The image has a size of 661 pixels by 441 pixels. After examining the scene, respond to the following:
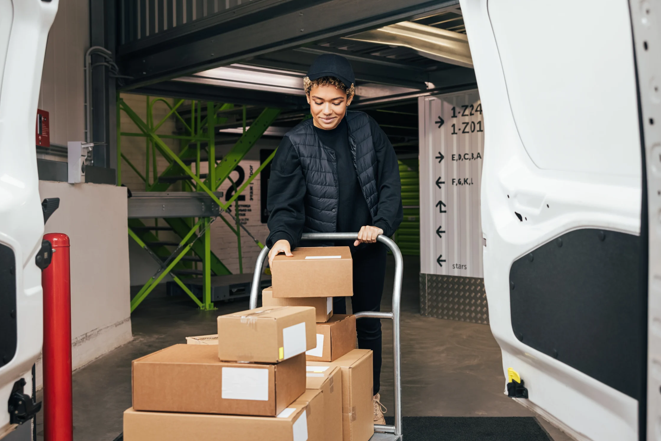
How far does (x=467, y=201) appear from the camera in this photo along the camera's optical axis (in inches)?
236

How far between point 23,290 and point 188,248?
5.84 metres

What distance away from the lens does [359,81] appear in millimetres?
6655

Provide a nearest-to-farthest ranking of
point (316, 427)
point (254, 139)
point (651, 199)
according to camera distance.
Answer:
1. point (651, 199)
2. point (316, 427)
3. point (254, 139)

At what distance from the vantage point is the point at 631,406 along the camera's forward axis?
42.9 inches

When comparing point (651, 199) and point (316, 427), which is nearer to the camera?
point (651, 199)

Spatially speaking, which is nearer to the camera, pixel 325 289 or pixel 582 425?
pixel 582 425

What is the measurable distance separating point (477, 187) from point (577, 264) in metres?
4.84

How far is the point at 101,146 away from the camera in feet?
17.9

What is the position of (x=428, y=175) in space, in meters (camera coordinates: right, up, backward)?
(1.04, 0.47, -6.31)

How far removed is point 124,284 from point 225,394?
4089mm

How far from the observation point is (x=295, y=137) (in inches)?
98.8

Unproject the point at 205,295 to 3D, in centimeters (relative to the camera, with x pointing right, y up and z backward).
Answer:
(-145, -87, -698)

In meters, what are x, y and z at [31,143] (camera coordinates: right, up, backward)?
(-0.71, 0.18, -1.45)

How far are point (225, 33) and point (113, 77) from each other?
1.58 metres

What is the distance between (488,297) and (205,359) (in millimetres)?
837

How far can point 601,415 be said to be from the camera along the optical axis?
1200mm

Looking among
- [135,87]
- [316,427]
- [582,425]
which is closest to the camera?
[582,425]

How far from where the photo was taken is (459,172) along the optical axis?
238 inches

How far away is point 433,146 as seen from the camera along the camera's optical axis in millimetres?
6241

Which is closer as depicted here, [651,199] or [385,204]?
[651,199]

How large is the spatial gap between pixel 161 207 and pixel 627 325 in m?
5.93

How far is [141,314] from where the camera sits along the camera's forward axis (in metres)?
6.81
